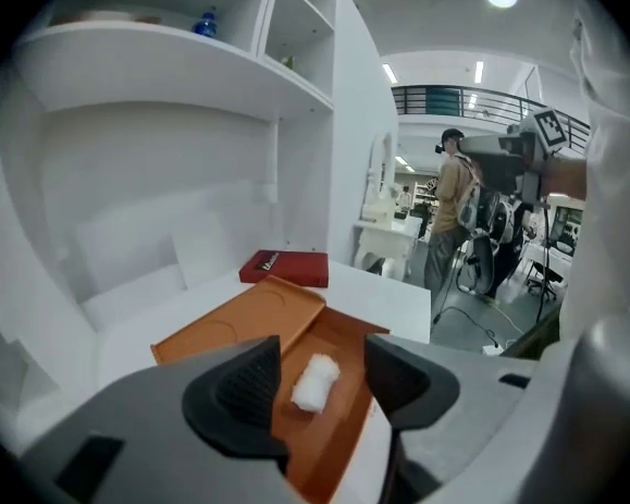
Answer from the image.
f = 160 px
[INFO] distant one of the point at [248, 355], the point at [310, 174]: the point at [310, 174]
[INFO] distant one of the point at [386, 322], the point at [257, 148]: the point at [257, 148]
[INFO] distant one of the point at [282, 275], the point at [436, 130]: the point at [436, 130]
